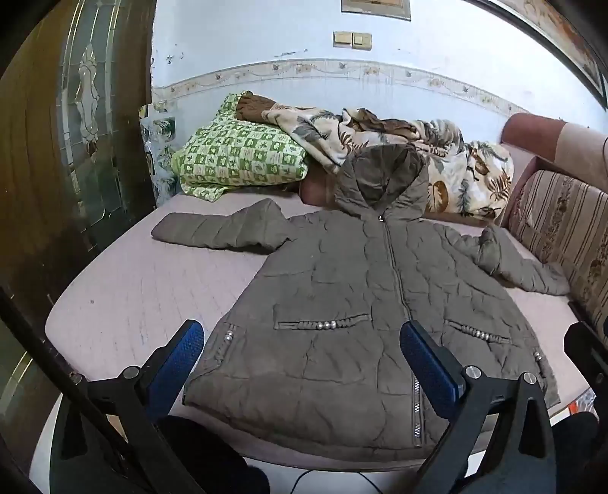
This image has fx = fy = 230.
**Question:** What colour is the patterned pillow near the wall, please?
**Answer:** The pillow is green and white.

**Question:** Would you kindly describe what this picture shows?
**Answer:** A hooded quilted jacket is spread out on a padded surface with a pillow and a patterned blanket behind it, while two dark gripper arms with blue pads reach in from the bottom.

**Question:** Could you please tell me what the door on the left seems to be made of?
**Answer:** It seems to be made of dark wood with decorative glass panels.

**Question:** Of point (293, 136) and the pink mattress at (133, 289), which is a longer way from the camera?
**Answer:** point (293, 136)

